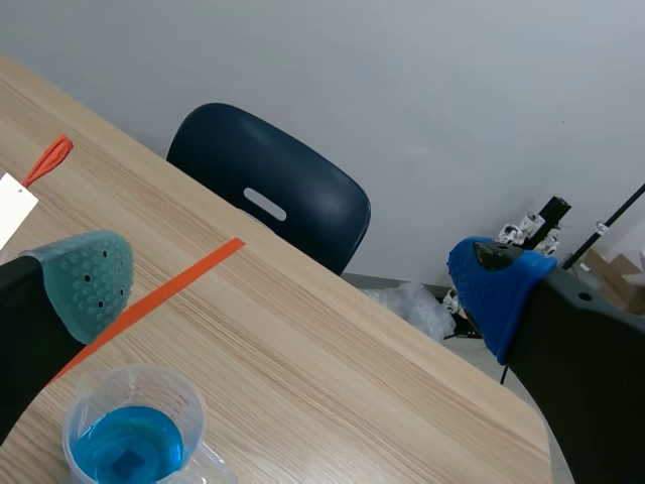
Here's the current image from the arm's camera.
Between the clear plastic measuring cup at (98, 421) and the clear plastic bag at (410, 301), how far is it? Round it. 1.70 metres.
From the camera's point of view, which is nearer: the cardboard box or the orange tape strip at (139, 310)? The orange tape strip.
